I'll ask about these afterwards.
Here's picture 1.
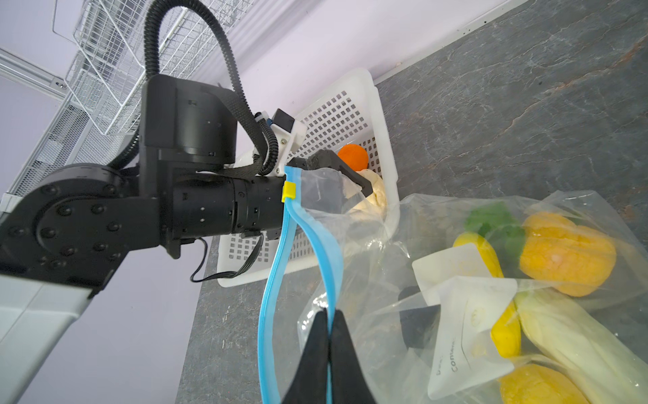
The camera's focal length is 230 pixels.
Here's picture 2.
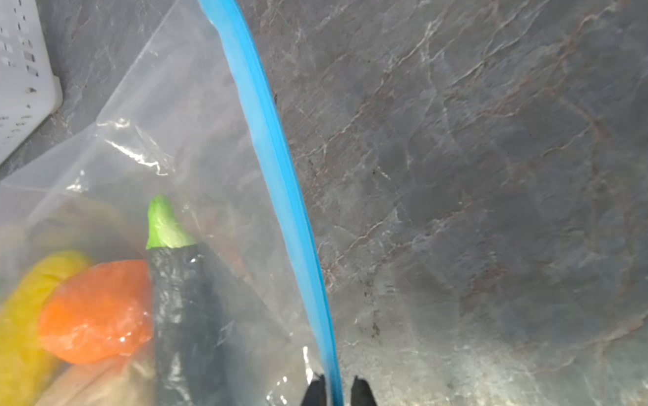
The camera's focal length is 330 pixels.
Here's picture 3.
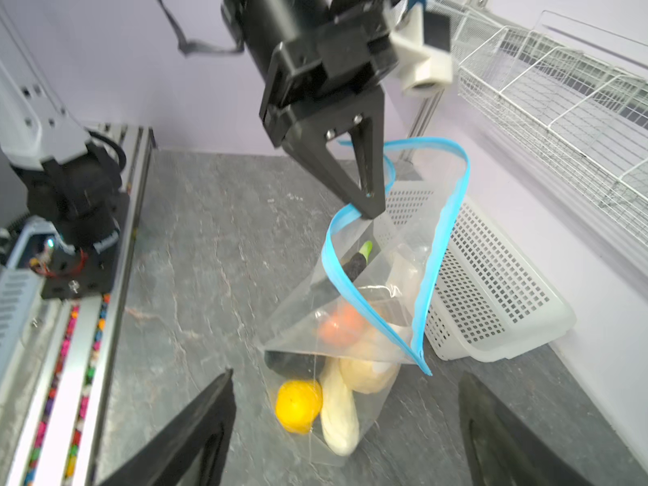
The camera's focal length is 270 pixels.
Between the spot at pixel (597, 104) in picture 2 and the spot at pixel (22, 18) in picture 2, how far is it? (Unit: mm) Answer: About 351 mm
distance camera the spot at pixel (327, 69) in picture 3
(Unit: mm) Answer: About 134 mm
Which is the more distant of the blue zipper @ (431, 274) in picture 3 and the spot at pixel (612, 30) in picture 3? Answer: The spot at pixel (612, 30) in picture 3
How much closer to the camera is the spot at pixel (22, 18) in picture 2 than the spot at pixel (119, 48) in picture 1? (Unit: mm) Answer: 190 mm
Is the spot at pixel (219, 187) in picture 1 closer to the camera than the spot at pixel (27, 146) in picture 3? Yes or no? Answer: Yes
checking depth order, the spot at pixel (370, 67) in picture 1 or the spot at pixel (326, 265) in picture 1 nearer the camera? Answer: The spot at pixel (326, 265) in picture 1
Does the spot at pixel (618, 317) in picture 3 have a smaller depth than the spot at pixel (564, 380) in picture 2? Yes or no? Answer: No
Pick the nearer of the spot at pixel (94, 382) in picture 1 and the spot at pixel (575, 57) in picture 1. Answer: The spot at pixel (575, 57) in picture 1
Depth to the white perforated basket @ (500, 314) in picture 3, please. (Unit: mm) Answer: About 520 mm
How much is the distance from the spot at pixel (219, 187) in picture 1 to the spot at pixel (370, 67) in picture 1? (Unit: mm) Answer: About 410 mm
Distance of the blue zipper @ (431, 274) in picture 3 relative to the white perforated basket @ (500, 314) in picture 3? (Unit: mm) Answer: About 469 mm
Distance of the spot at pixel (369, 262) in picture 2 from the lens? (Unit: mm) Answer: About 149 mm
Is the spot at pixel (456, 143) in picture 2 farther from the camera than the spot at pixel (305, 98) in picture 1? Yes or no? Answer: No
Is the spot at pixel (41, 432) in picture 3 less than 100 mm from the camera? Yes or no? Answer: No
